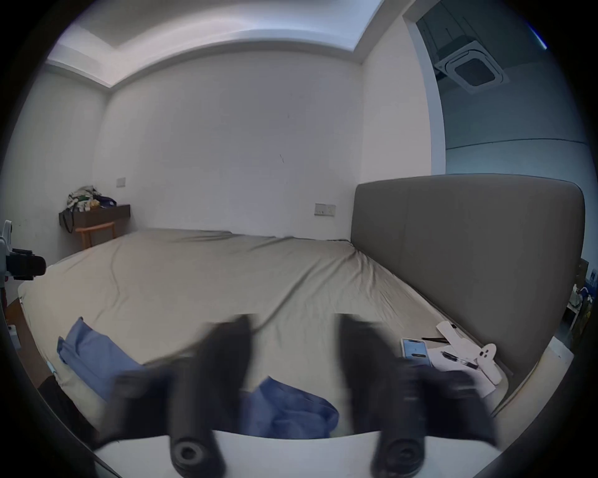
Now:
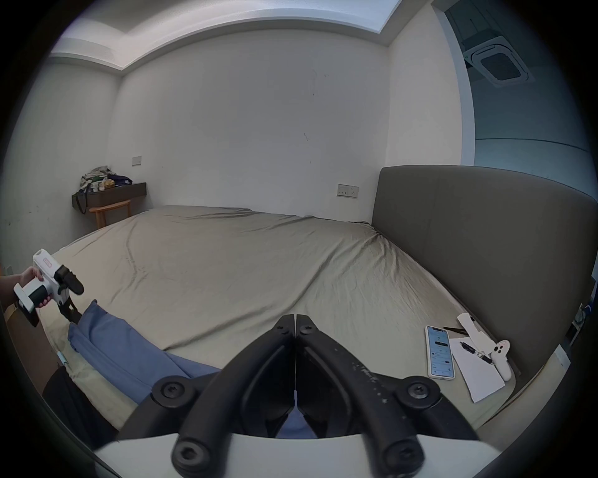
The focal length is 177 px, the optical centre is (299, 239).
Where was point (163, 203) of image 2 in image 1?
[147, 225]
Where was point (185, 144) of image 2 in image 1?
[168, 167]
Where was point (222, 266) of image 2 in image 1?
[199, 288]
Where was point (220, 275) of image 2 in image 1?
[197, 297]
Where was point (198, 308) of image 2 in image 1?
[175, 328]
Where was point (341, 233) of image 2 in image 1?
[318, 252]
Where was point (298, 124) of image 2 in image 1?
[275, 147]
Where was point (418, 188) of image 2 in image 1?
[391, 202]
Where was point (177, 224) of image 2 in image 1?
[159, 247]
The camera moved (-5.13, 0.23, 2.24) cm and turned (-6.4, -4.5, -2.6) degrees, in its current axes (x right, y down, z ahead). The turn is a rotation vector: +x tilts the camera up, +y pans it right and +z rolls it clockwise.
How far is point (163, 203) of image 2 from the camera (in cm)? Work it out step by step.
Match in image 1: (147, 225)
Lens distortion: too large to triangulate
Estimated depth ≈ 142.6 cm
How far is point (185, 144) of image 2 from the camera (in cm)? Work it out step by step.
Match in image 1: (168, 167)
Lens distortion: too large to triangulate
Estimated depth ≈ 124.3 cm
